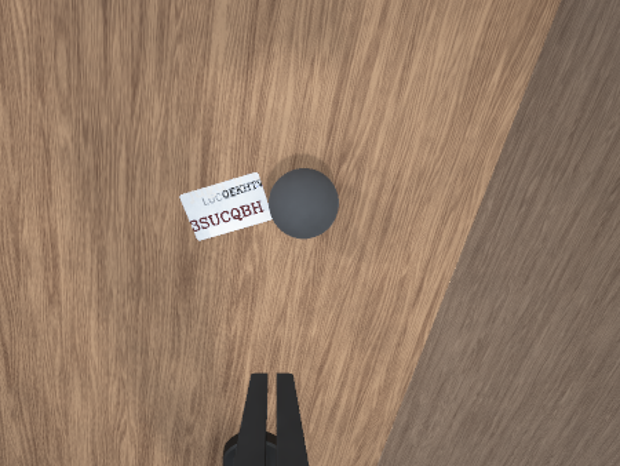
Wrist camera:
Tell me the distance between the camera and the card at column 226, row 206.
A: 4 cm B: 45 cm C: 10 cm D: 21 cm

B

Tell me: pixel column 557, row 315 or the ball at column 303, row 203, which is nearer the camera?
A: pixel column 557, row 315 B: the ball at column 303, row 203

B

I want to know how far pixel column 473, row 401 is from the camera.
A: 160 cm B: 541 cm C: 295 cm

A

